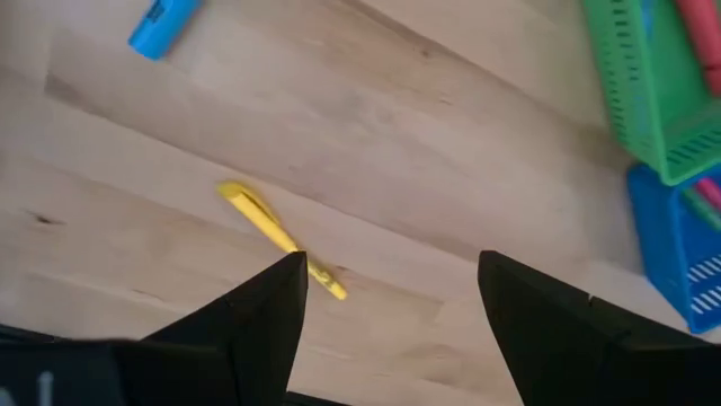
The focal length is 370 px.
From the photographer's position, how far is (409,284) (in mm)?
334

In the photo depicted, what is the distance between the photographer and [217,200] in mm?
280

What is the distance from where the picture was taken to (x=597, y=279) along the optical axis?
35.8cm

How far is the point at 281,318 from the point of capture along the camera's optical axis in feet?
0.260

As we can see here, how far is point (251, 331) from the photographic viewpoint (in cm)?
6.5

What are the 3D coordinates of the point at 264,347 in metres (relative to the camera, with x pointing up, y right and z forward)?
(-0.027, -0.019, 0.070)

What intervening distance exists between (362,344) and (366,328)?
2.0 cm

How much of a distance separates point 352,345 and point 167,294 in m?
0.174

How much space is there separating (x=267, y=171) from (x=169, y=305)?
15.1cm

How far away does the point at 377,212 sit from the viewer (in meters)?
0.300

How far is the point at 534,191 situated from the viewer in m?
0.309

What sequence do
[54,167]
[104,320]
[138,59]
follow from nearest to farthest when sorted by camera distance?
1. [138,59]
2. [54,167]
3. [104,320]

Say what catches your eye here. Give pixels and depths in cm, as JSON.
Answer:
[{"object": "yellow marker", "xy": [279, 236], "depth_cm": 29.0}, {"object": "blue marker", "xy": [163, 26], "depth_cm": 21.5}]

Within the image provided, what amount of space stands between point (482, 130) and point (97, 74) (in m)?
0.271

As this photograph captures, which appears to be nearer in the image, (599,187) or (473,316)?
(599,187)

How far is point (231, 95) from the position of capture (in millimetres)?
250

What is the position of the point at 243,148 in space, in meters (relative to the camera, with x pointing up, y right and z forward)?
(0.042, -0.087, 0.266)

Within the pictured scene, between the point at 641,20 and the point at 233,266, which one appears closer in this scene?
the point at 641,20
